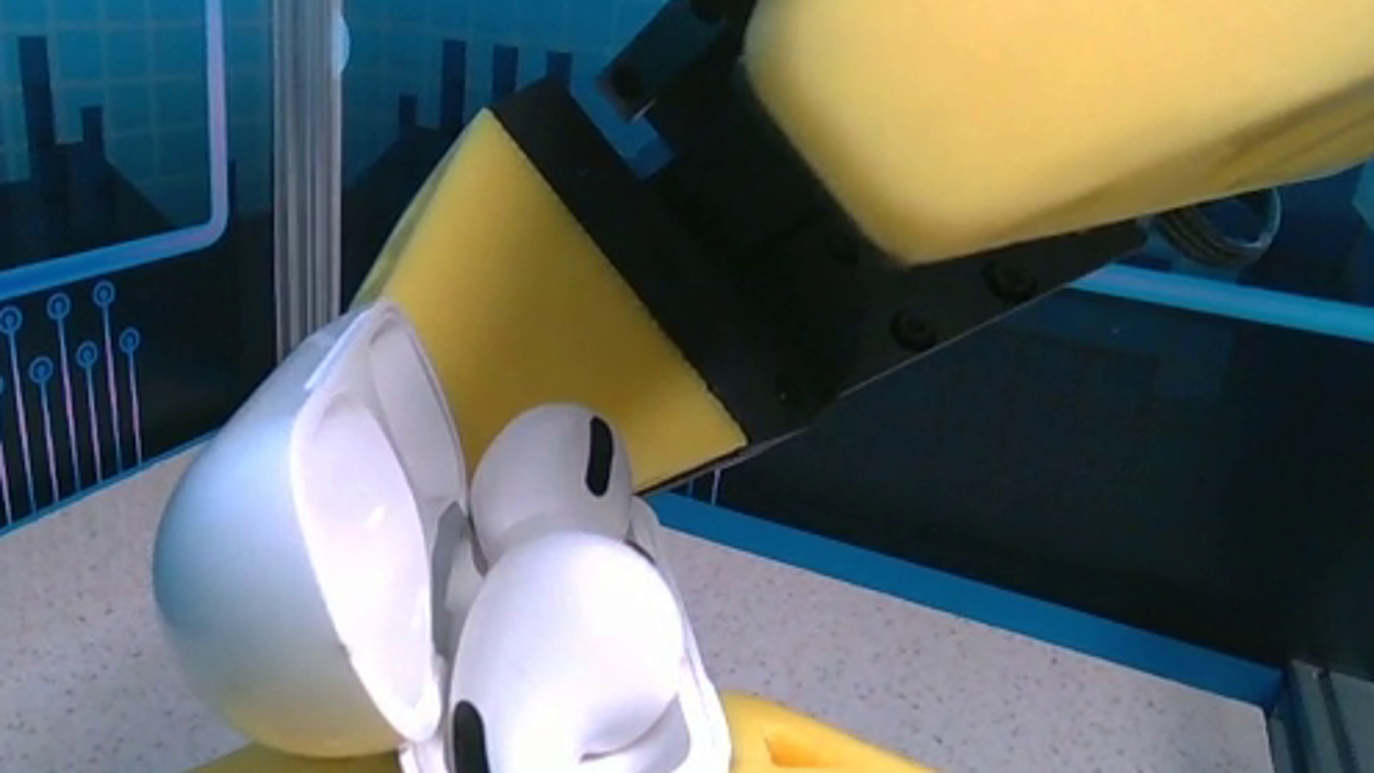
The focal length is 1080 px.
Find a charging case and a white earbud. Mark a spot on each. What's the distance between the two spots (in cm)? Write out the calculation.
Charging case: pixel (311, 547), depth ≈ 5.8 cm
White earbud: pixel (569, 658), depth ≈ 6.6 cm
Offset across the image ≈ 1.6 cm
Depth offset = 6.6 - 5.8 = 0.8 cm
Total distance = sqrt(offset across the image^2 + depth offset^2) = sqrt(1.6^2 + 0.8^2) = 1.8 cm
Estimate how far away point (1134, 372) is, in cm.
63.5
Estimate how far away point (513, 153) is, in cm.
14.1
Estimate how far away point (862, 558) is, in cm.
73.1
